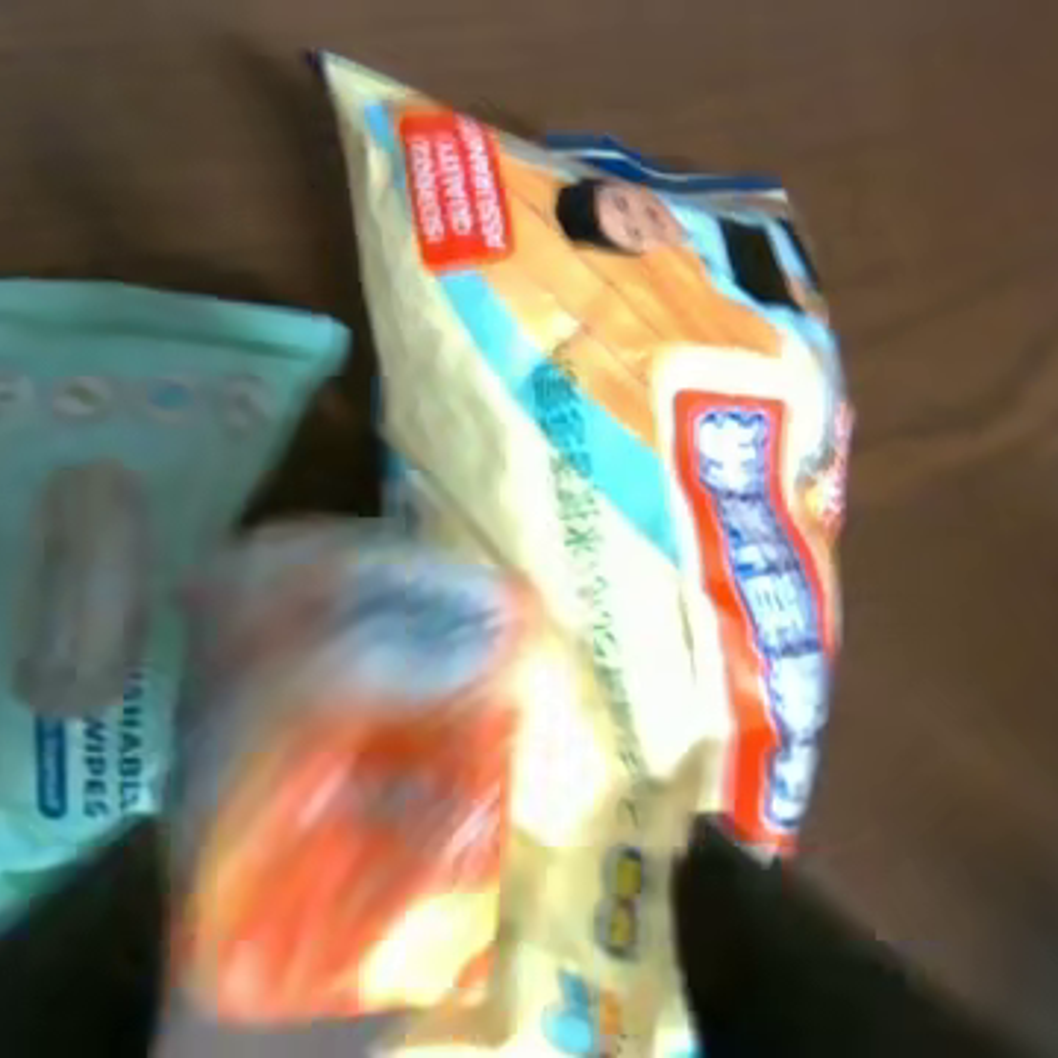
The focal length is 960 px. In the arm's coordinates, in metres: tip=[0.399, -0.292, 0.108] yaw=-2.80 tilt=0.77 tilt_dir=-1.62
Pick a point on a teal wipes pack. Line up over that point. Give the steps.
Teal wipes pack: pixel (69, 630)
Spot straight below the gripper: (322, 844)
Error right in the picture ≈ -0.034 m
Error up in the picture ≈ 0.031 m
Picture right, in the arm's axes = (cos(yaw), sin(yaw)) = (cos(-2.80), sin(-2.80)) = (-0.942, -0.335)
Picture up, in the arm's axes = (-sin(yaw), cos(yaw)) = (0.335, -0.942)
Move = error right × picture right + error up × picture up = -0.034 × (-0.942, -0.335) + 0.031 × (0.335, -0.942) = (0.042, -0.018) m
Target = tip + move = (0.399, -0.292) + (0.042, -0.018) = (0.441, -0.310) m
Distance to move = √(0.042² + (-0.018)²) = 0.046 m
Lined up to begin with (within 0.02 m)? 0.046 ≥ 0.02, so no
